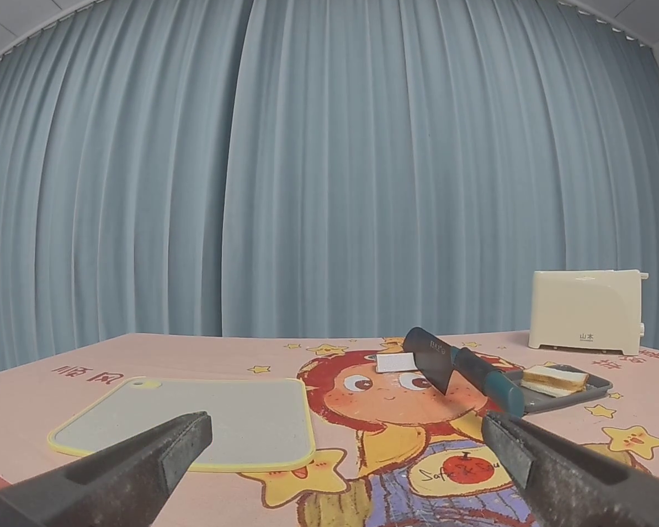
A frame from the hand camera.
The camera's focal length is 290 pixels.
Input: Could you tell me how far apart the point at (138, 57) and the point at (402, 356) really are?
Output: Just about 1.94 m.
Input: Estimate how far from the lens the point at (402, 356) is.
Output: The camera is 0.43 m from the point at (402, 356).
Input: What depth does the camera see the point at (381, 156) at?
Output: 1.21 m or so.
